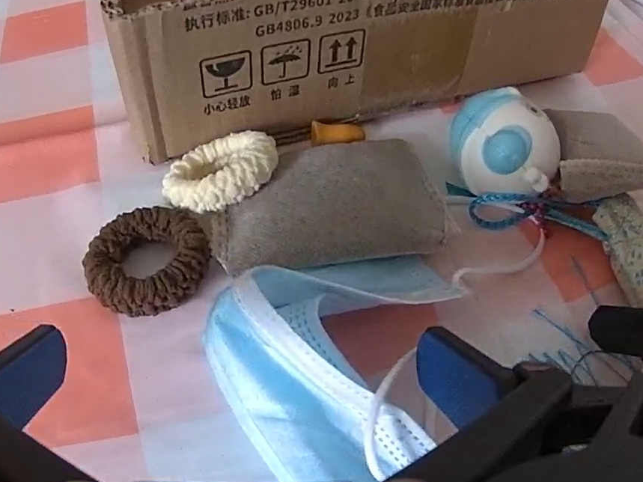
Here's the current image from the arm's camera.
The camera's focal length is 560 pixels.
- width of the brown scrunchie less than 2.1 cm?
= no
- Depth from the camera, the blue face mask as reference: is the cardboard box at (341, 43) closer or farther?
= farther
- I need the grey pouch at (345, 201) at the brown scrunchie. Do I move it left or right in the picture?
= left
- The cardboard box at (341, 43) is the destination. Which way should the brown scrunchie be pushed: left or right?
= right
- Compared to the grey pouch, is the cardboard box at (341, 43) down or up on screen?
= up
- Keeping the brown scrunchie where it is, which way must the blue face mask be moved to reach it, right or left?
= left
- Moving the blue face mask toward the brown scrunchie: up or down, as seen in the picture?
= up
